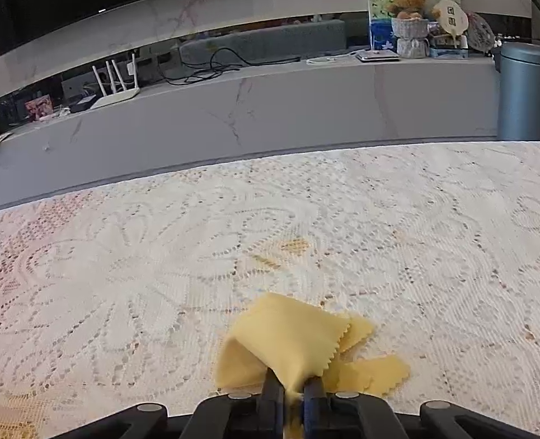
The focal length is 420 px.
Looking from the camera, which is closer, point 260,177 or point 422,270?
point 422,270

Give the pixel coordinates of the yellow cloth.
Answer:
[295, 347]

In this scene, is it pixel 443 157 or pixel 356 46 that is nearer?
pixel 443 157

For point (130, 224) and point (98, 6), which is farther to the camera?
point (98, 6)

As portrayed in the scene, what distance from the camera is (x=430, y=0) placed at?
1374 millimetres

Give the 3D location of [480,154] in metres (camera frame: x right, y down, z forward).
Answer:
(0.185, -0.063, 0.339)

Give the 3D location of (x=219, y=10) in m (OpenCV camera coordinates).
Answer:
(-0.208, -0.827, 1.508)

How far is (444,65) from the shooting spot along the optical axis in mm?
1314

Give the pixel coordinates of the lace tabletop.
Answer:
(128, 285)

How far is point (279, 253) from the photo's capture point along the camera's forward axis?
26.2 centimetres

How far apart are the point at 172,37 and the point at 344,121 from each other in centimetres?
77.6

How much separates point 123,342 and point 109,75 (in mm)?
1655

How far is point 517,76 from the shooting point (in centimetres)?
114.4

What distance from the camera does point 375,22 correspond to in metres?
1.466

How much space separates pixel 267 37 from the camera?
1.562m

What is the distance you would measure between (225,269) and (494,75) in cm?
144.2

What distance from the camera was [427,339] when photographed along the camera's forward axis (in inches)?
7.05

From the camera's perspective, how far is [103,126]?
1520mm

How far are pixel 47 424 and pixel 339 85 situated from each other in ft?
4.581
